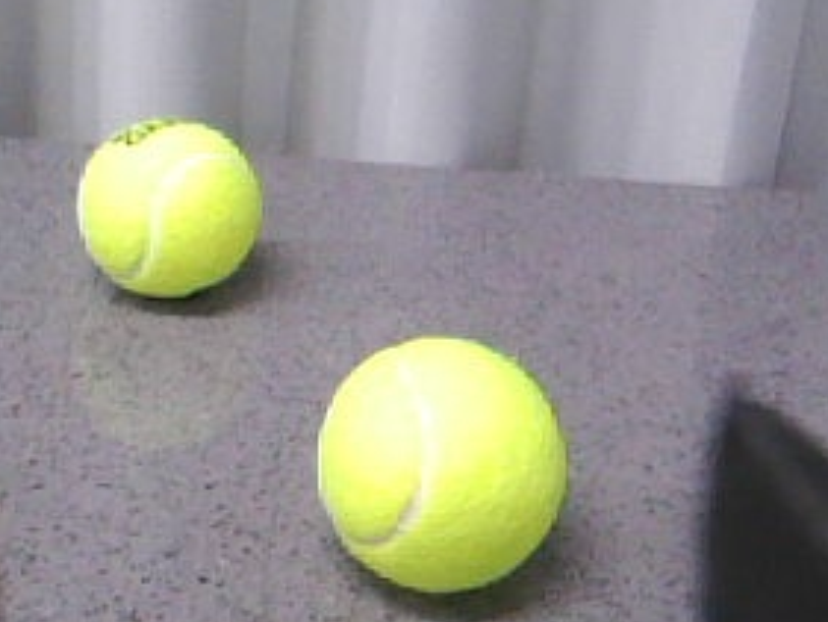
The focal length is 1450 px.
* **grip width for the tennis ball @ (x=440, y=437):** 0.065 m
